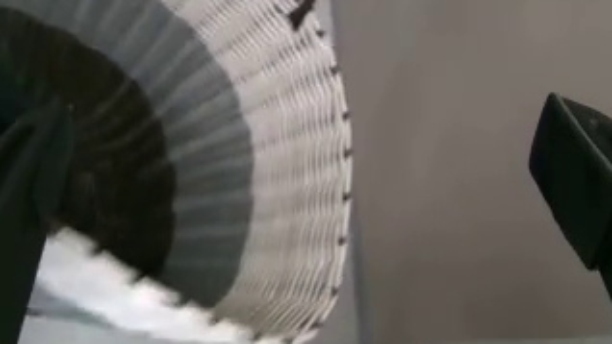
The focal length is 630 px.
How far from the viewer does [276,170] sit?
656 millimetres

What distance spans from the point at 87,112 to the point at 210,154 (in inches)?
6.88

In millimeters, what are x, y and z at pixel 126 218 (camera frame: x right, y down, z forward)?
(-226, 57, 778)

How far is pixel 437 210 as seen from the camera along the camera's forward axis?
1.115 m

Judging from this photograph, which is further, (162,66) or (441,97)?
(441,97)

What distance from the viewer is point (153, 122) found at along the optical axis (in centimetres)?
77.6

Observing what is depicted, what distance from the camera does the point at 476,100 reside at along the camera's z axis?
1097mm

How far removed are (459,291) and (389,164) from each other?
26.2 cm

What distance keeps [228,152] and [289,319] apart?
0.749ft

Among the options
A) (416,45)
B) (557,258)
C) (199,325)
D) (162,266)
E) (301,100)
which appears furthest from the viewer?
(416,45)

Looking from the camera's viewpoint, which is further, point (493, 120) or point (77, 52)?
point (493, 120)

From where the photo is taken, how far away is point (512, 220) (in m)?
1.030

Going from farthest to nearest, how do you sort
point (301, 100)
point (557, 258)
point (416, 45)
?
point (416, 45), point (557, 258), point (301, 100)

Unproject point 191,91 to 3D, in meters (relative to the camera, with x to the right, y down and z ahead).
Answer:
(-0.133, -0.094, 0.718)

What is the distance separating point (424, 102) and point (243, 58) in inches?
22.96

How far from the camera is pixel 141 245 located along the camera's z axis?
0.768 meters

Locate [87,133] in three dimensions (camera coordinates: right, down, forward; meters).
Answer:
(-0.275, -0.049, 0.772)

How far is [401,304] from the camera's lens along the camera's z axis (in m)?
1.137

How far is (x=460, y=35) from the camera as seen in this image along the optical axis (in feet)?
3.724

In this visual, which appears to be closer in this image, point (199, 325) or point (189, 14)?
point (199, 325)

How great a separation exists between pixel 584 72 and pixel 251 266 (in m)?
0.638

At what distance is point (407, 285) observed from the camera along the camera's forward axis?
3.718 ft

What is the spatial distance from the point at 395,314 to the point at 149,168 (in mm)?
561
